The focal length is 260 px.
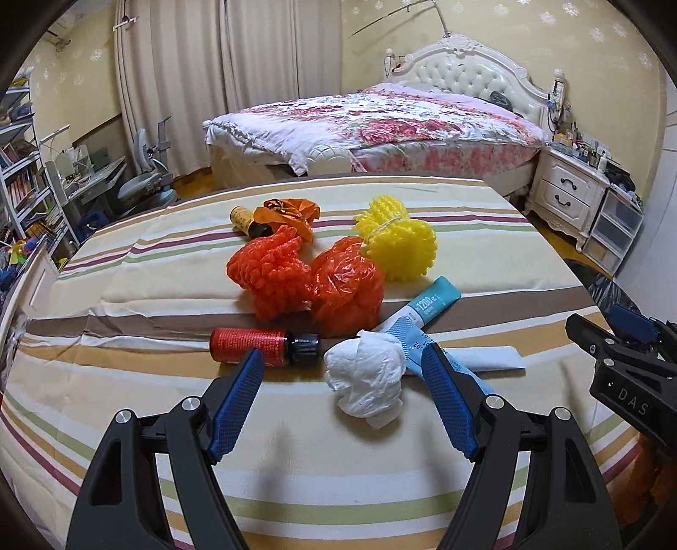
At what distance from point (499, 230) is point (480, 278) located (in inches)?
3.89

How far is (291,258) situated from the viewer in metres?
0.158

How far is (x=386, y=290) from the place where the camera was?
0.201 m

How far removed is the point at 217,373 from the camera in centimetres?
15.4

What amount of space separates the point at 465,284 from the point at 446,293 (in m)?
0.027

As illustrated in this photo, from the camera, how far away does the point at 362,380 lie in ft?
0.383

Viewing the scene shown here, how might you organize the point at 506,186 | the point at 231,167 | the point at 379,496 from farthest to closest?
the point at 231,167, the point at 506,186, the point at 379,496

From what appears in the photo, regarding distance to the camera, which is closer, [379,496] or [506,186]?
[379,496]

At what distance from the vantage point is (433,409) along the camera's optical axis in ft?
0.435

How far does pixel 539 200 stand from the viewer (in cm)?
132.3

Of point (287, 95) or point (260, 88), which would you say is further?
point (287, 95)

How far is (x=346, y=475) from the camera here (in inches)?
4.29

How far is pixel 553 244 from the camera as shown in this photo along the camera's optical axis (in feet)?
4.109

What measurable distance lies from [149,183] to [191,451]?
219.9 cm

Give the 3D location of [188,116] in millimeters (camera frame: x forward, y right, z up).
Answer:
(1810, -1500, 1637)

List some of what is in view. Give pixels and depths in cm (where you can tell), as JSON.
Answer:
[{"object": "orange wrapper", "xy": [287, 211]}, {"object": "small red bottle", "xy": [250, 345]}, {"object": "yellowish roll", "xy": [243, 218], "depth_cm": 25.7}, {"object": "yellow foam net", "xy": [400, 241]}, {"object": "blue-and-white tube", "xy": [427, 311], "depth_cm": 17.4}, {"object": "flat white paper strip", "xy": [499, 358], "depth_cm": 14.3}]

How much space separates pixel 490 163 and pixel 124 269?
1.219m

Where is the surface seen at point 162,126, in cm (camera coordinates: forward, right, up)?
(143.5, -146.5, 128.9)
